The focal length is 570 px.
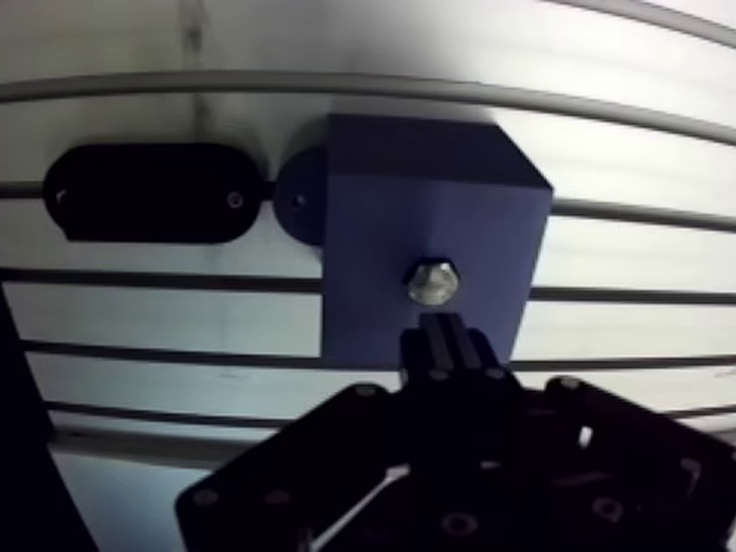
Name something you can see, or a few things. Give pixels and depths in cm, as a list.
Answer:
- blue block (382, 191): 17.5 cm

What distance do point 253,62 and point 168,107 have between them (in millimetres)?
42

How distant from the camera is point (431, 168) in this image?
18.3 cm

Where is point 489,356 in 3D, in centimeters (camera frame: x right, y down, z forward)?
(3.4, 2.2, 15.6)

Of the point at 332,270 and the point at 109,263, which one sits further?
the point at 109,263

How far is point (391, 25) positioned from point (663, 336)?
0.240m

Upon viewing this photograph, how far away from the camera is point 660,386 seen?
333 millimetres

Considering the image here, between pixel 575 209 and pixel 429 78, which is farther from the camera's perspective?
pixel 575 209

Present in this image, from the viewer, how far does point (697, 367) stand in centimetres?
32.7

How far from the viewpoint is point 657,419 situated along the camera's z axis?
0.381 ft

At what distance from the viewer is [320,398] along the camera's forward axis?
31.7 centimetres

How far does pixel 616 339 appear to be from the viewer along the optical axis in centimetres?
30.7

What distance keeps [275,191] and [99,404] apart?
0.186m

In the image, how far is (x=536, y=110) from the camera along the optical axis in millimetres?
236

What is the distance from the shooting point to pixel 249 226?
244mm

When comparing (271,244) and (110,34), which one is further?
(271,244)

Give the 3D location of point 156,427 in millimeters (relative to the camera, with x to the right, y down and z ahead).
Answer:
(-131, 95, 326)

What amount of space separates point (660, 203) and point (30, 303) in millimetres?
339
